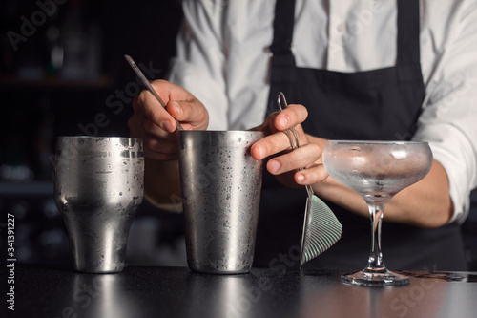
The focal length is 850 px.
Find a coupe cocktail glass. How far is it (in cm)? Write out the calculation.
Pixel: (377, 188)
Opposite edges: (375, 286), (377, 142)
Apparent size = sqrt((377 - 375)^2 + (286 - 142)^2) = 144 px
True size: about 15.7 cm
Depth = focal length * true size / apparent size = 850 * 15.7 / 144 = 92.7 cm
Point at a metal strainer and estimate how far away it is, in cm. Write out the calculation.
Pixel: (313, 216)
Opposite edges: (280, 92), (322, 250)
Apparent size = sqrt((322 - 280)^2 + (250 - 92)^2) = 163 px
True size: about 18.8 cm
Depth = focal length * true size / apparent size = 850 * 18.8 / 163 = 98.0 cm
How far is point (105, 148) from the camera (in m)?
0.925
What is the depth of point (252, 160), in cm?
93.1
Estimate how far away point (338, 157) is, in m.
0.931
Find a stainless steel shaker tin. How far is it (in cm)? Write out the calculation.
Pixel: (219, 198)
Opposite edges: (217, 131), (221, 272)
Apparent size = sqrt((221 - 217)^2 + (272 - 131)^2) = 141 px
True size: about 15.6 cm
Depth = focal length * true size / apparent size = 850 * 15.6 / 141 = 94.0 cm
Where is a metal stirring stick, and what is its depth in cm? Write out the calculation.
Pixel: (149, 85)
Opposite edges: (126, 55), (181, 129)
Apparent size = sqrt((181 - 126)^2 + (129 - 55)^2) = 92 px
True size: about 10.6 cm
Depth = focal length * true size / apparent size = 850 * 10.6 / 92 = 97.9 cm
